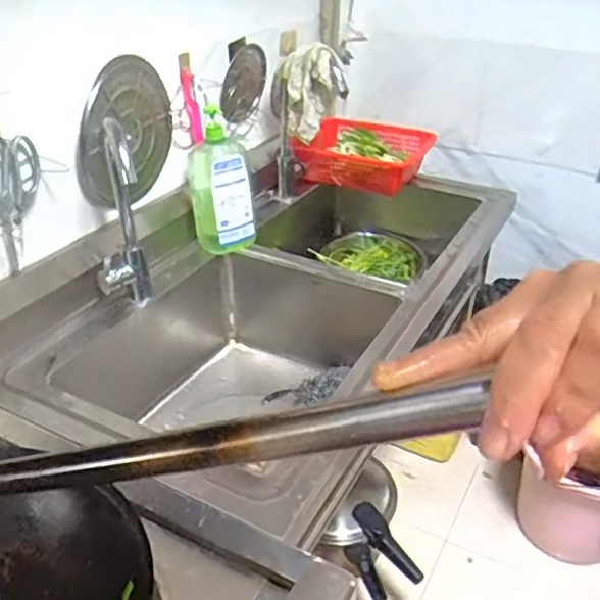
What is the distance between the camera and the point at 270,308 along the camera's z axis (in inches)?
54.26

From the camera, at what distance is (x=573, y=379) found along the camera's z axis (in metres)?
0.225

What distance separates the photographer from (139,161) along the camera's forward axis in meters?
1.215

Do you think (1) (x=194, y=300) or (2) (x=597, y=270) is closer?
(2) (x=597, y=270)

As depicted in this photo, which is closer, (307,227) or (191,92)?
(191,92)

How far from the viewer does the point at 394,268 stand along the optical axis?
1609 mm

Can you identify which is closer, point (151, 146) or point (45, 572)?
point (45, 572)

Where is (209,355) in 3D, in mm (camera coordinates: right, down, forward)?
(-205, 126, 1450)

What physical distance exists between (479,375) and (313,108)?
3.934ft

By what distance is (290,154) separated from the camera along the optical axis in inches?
59.86

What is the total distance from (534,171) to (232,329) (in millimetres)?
888

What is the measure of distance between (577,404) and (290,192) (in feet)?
4.616

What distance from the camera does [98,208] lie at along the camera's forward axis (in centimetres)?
116.6

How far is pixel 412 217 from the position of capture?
168.7 centimetres

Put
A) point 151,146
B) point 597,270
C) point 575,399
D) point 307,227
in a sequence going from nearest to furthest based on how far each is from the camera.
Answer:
point 575,399 → point 597,270 → point 151,146 → point 307,227

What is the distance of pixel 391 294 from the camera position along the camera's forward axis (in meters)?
1.199

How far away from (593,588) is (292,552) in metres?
0.912

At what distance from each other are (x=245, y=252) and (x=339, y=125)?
60.4cm

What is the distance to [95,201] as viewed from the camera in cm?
114.5

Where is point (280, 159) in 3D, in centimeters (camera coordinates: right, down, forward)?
(-4.8, -34.2, 155.4)

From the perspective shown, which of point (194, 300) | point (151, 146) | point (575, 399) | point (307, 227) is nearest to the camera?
point (575, 399)

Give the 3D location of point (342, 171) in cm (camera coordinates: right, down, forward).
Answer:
(10.3, -31.1, 154.6)

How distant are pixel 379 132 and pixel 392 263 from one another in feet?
1.100
